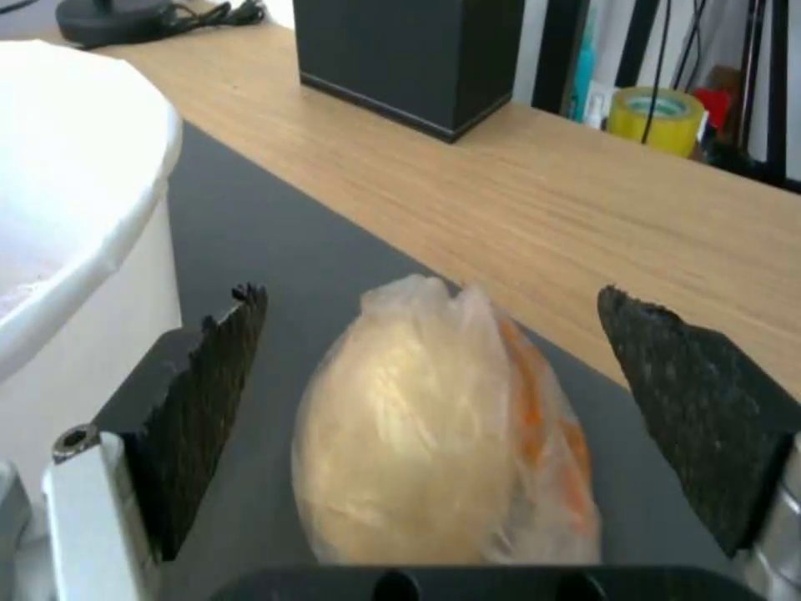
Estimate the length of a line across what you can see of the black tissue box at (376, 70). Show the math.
Physical size ≈ 22.8 cm
Edge pixels: (299, 70), (515, 70)
Apparent size = 515 - 299 = 216 px
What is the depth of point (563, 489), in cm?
13.7
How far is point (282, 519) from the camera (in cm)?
15.3
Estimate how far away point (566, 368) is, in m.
0.194
